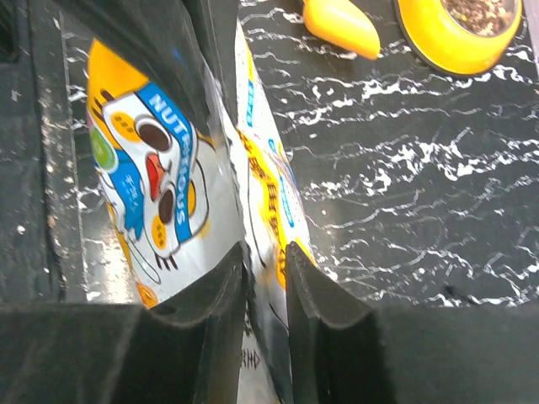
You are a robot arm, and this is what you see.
How far are the tips of the gripper jaws from the yellow scoop seen at (335,21), in mm? A rough figure will do. Digits only.
368

